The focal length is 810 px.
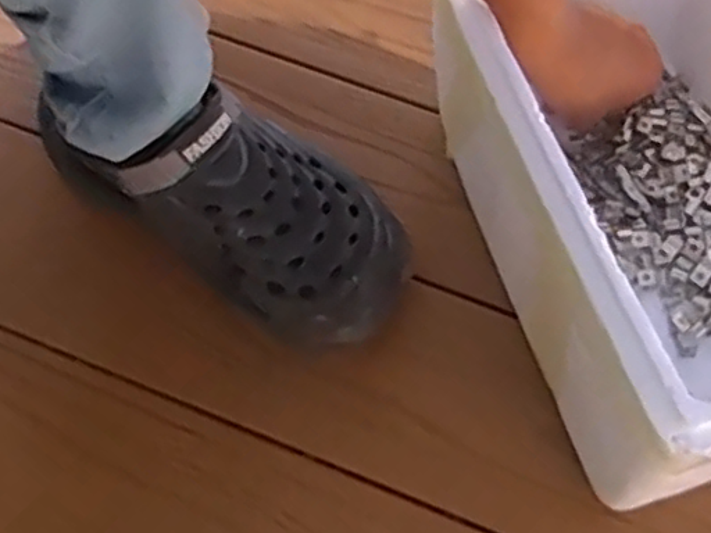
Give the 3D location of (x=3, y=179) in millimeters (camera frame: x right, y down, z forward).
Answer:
(-262, -66, 653)

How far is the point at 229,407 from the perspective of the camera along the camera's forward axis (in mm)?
550

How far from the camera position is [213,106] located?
52.4cm

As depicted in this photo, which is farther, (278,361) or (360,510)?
(278,361)

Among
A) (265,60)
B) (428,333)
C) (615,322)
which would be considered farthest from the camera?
(265,60)

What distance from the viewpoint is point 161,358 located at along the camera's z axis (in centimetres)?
57.3

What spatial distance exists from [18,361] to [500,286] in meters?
0.33

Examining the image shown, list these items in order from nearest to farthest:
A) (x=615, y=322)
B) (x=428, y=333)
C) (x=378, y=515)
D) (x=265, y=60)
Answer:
(x=615, y=322)
(x=378, y=515)
(x=428, y=333)
(x=265, y=60)

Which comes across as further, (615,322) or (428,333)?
(428,333)

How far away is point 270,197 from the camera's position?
0.53 metres

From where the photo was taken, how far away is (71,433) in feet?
1.80

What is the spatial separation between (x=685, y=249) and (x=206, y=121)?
13.07 inches

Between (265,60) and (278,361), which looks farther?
(265,60)

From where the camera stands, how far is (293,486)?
1.701 feet

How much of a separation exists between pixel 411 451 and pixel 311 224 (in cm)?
16.1

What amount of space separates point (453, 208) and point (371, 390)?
0.497 ft

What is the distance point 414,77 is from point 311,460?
312 millimetres

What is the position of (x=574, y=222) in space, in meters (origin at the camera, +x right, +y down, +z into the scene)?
(0.113, -0.023, 0.405)

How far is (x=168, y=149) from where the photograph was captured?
1.651 feet

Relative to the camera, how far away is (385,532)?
1.648ft

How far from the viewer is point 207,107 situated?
525 millimetres

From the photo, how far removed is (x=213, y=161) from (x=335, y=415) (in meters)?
0.18

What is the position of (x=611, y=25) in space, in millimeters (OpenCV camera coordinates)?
(165, -156, 501)
